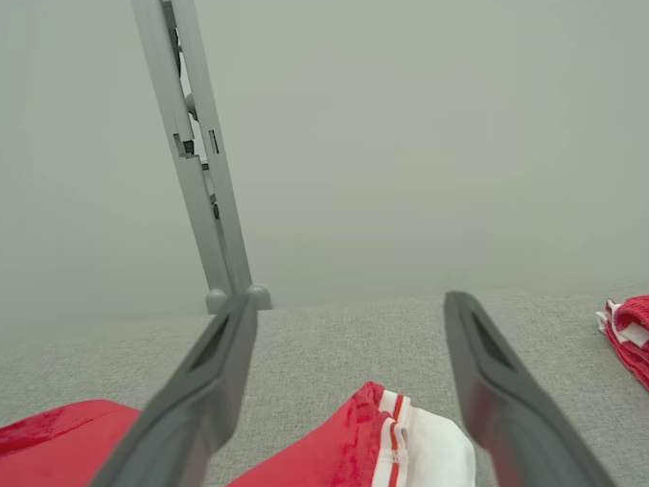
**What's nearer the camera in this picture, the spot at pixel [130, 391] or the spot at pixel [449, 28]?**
the spot at pixel [130, 391]

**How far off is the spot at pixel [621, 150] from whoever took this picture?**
69.8 cm

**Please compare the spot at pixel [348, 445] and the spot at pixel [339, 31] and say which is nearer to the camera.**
the spot at pixel [348, 445]

